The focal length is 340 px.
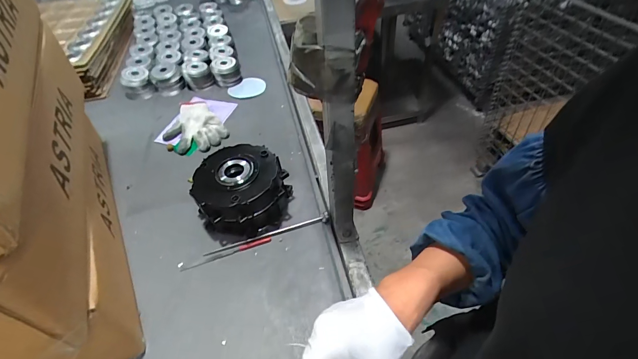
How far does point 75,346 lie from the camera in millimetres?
378

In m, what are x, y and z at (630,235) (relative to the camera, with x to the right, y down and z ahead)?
(0.181, 0.032, 0.197)

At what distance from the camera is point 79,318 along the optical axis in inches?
15.45

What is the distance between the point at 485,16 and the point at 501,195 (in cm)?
191.8

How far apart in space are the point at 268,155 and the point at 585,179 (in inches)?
21.49

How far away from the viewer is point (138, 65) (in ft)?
3.280

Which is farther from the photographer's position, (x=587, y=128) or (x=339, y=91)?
(x=339, y=91)

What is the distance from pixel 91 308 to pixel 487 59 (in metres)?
2.188

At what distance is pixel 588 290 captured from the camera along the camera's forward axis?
0.677 ft

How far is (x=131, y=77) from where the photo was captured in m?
0.994

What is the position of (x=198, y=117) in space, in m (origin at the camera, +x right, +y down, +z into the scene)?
(-0.326, -0.166, 0.915)

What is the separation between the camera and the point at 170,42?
111.4 cm

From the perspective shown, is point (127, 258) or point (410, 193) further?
point (410, 193)

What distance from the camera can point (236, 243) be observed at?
66.0cm

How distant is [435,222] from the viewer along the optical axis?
37.7 cm

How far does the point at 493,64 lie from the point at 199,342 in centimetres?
209.6

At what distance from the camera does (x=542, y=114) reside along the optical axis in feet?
4.729

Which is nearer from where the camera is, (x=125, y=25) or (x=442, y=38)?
(x=125, y=25)

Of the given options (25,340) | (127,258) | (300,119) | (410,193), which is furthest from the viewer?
(410,193)

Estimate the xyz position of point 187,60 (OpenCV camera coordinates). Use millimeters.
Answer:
(-401, -362, 1033)

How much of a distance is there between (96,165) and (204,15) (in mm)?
750

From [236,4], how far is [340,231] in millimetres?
1163

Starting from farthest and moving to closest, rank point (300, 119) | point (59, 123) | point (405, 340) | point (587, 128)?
point (300, 119)
point (59, 123)
point (405, 340)
point (587, 128)
